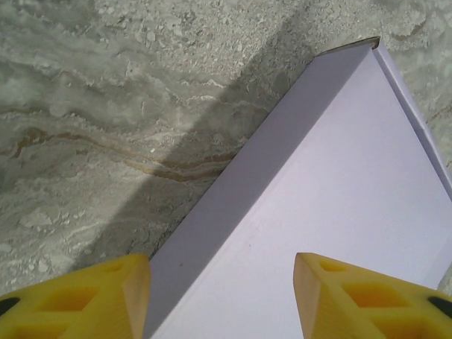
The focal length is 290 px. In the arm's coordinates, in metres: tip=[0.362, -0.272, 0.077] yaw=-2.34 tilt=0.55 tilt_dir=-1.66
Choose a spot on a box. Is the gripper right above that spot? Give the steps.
Box: at (340, 178)
Spot straight below the gripper: (170, 218)
Gap right in the image: about 0.073 m
Gap up in the image: about 0.021 m
Image right, in the arm's axes = (cos(yaw), sin(yaw)) = (cos(-2.34), sin(-2.34)) = (-0.696, -0.718)
Image up, in the arm's axes = (-sin(yaw), cos(yaw)) = (0.718, -0.696)
Move = gap right * image right + gap up * image up = 0.073 * (-0.696, -0.718) + 0.021 * (0.718, -0.696) = (-0.036, -0.067) m
Goal = tip + move = (0.362, -0.272) + (-0.036, -0.067) = (0.326, -0.339) m
Length of the move = sqrt((-0.036)^2 + (-0.067)^2) = 0.076 m
Lined up (within 0.02 m)? 0.076 >= 0.02, so no
